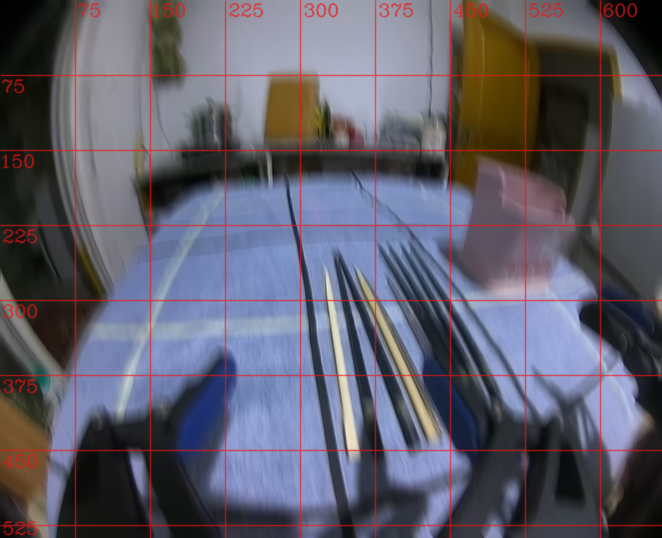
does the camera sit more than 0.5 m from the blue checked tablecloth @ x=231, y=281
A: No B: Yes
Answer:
A
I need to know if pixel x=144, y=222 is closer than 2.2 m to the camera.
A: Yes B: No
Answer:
A
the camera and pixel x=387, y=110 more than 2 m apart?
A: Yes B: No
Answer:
B
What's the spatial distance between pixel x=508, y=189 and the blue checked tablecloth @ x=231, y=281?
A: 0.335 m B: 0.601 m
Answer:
A
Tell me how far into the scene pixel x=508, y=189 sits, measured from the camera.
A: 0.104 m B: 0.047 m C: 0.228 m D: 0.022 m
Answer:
C
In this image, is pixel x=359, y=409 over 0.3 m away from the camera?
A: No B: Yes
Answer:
A
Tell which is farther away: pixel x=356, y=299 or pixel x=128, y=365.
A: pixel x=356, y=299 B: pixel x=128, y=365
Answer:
A
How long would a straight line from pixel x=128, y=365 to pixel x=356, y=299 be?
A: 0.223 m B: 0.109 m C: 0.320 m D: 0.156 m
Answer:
A
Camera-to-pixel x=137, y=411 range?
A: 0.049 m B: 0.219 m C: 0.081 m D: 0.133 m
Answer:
D
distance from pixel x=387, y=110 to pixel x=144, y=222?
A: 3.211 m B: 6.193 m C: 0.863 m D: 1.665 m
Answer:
D
